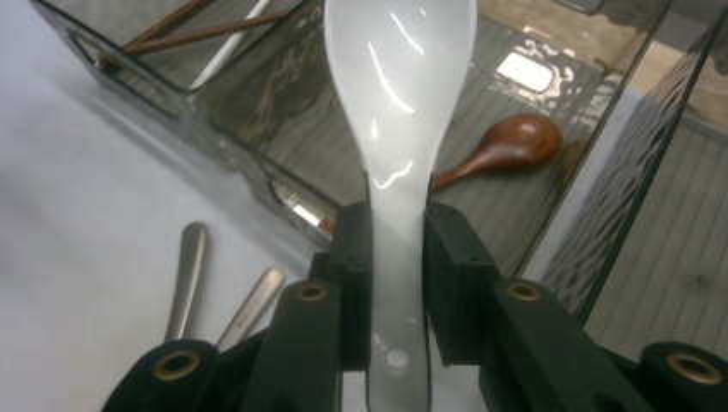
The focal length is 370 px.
Estimate depth: point (424, 172). Answer: It's 3.2in away.
Guess how far point (279, 177) is from the lens. Answer: It's 6.7in away.
in the picture how much farther away point (507, 66) is than point (515, 344) Answer: Point (507, 66) is 9.3in farther back.
